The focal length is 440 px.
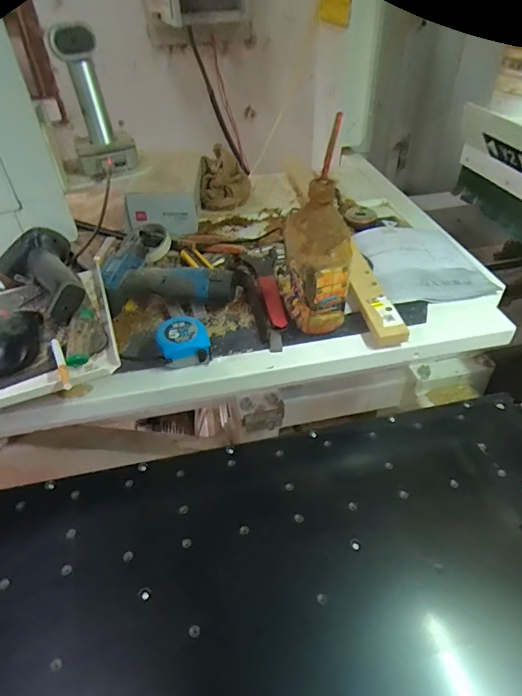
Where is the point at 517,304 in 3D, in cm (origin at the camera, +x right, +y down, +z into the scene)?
(55.4, -9.4, 96.0)

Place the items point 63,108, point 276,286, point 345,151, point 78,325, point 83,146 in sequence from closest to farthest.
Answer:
point 78,325 → point 83,146 → point 276,286 → point 345,151 → point 63,108

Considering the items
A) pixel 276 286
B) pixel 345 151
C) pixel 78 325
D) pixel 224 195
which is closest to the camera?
pixel 78 325

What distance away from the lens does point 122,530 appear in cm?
56.0

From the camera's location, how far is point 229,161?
0.845m

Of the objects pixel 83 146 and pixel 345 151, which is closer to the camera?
pixel 83 146

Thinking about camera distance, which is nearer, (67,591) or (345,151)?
(67,591)

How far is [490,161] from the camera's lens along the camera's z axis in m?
0.882

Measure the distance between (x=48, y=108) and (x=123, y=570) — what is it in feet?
5.480

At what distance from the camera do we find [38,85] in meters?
1.556

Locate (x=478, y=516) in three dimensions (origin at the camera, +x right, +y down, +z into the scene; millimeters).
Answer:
(273, 211, 558)

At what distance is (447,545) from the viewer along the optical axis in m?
0.534

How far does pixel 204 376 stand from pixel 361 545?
28.2 centimetres

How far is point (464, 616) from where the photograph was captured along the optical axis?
0.478 m

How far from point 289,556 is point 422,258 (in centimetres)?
50.8

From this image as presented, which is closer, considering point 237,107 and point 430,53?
point 430,53

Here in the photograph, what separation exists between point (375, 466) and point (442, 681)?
243 millimetres

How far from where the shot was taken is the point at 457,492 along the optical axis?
1.905 feet

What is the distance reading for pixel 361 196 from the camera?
0.971m

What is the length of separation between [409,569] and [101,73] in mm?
1824

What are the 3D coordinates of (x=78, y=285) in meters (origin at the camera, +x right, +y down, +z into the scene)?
(-0.201, -0.069, 0.489)

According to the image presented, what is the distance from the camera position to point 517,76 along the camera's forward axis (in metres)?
0.710

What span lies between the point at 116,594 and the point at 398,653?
0.312 metres
